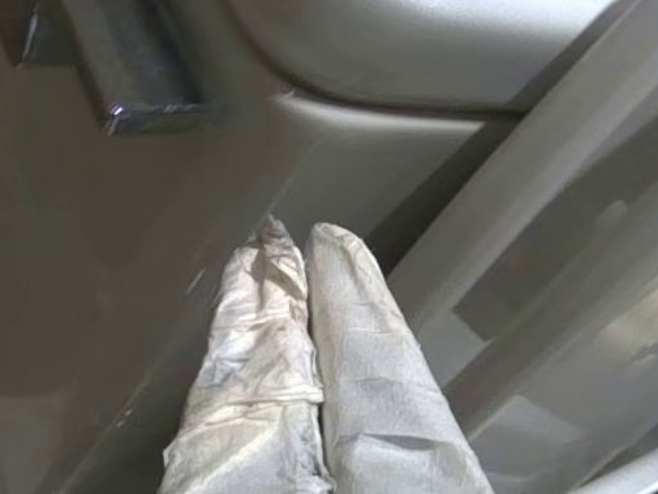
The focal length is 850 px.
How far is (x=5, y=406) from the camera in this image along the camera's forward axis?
1.219 feet

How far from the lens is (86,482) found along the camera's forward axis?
1.082 ft

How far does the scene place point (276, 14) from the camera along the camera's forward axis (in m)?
0.175

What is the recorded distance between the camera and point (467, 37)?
178 millimetres

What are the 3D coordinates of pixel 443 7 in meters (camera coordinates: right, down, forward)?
(0.022, -0.046, 0.173)

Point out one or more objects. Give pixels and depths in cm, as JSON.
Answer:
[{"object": "tank", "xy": [60, 253], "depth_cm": 29.6}]

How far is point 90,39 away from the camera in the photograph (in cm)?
18.6

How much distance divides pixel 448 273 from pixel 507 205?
23 mm

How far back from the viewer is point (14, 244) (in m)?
0.339

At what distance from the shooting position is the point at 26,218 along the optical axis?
1.061ft

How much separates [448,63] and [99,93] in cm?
7.4

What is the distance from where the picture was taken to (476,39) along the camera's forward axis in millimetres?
179

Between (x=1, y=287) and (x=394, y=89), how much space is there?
24.2cm

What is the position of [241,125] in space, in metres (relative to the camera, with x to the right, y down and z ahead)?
(-0.020, -0.027, 0.193)
